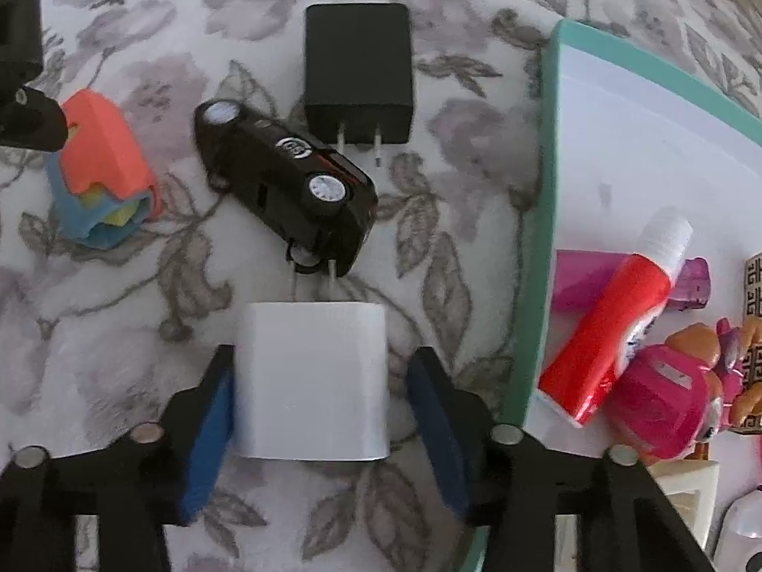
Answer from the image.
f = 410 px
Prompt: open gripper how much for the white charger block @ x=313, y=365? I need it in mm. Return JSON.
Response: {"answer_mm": 40}

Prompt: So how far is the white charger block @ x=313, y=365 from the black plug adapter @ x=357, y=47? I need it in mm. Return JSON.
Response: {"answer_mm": 109}

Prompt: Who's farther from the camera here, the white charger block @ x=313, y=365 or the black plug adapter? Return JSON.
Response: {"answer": "black plug adapter"}

